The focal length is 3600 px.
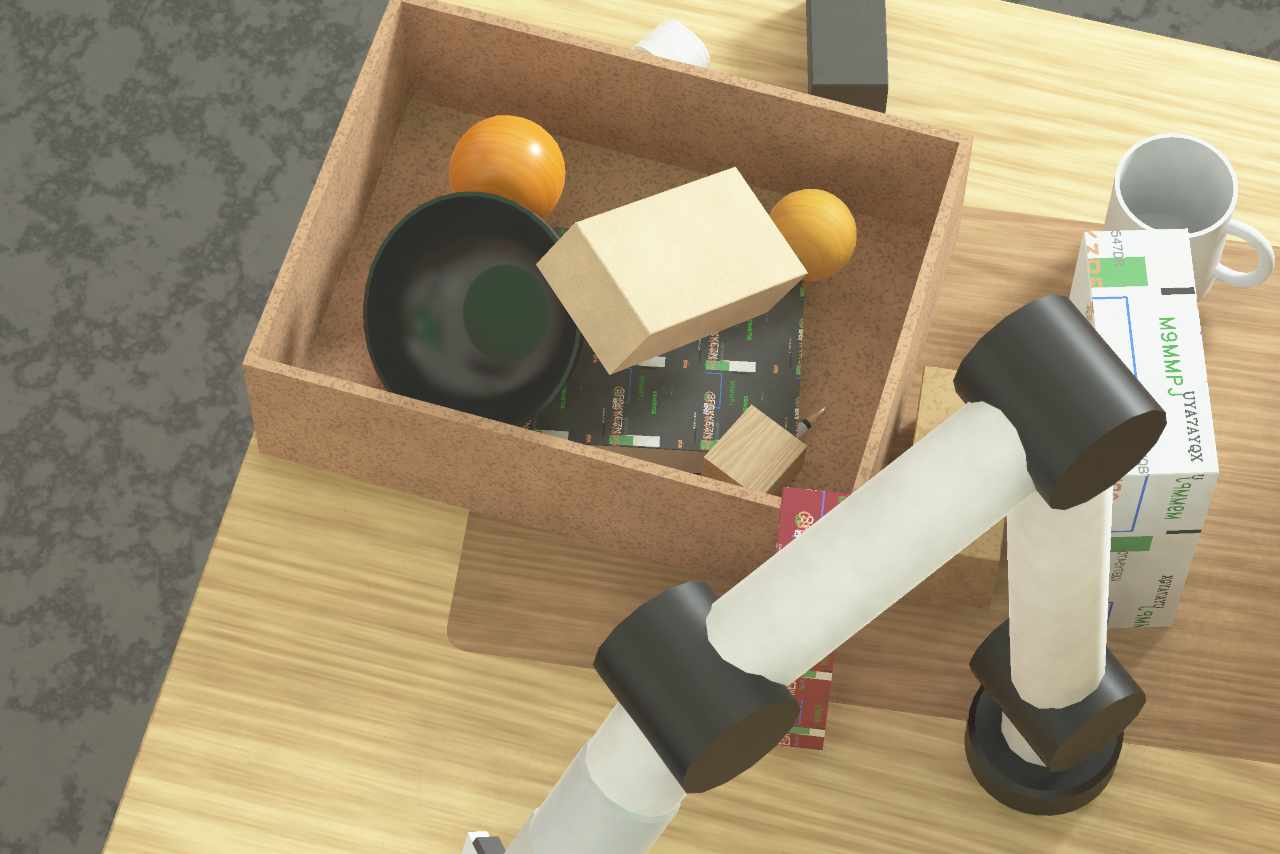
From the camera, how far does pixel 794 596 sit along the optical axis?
5.940 ft

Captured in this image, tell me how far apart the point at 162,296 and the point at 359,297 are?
0.98 meters

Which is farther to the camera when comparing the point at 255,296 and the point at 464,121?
the point at 255,296

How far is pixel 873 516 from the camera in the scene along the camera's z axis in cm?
180.6

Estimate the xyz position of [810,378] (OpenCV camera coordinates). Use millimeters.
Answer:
(114, -32, 2401)

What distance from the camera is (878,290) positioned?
2.43 m

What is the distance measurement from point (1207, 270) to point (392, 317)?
1.780 feet

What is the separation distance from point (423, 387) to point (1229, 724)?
0.56m

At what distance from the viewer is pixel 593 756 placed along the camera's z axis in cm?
186.9

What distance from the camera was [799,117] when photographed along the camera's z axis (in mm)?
2381

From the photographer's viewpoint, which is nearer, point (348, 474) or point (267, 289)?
point (348, 474)

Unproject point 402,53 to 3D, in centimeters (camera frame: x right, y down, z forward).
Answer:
(-16.1, -25.4, 244.6)

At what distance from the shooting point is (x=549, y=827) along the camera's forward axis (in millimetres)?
1892

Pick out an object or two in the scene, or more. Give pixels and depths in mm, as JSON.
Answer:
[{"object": "mug", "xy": [1186, 199], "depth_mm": 2437}, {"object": "bowl", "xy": [470, 310], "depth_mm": 2360}]

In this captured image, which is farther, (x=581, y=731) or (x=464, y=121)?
(x=464, y=121)

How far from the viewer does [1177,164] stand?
7.892 feet

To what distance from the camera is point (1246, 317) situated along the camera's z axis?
7.965 ft

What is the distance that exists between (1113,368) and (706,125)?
68.4cm
